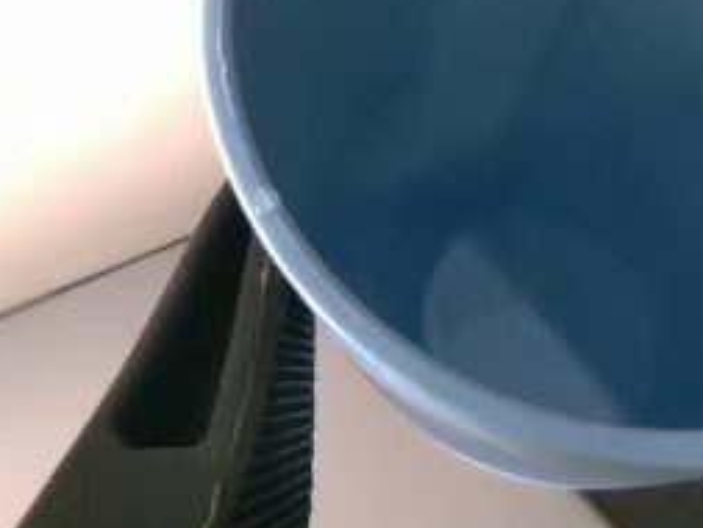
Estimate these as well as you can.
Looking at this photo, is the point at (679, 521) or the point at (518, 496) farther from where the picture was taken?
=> the point at (518, 496)
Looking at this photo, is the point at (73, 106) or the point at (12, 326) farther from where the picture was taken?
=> the point at (12, 326)
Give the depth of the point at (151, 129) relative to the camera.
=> 22.3 inches
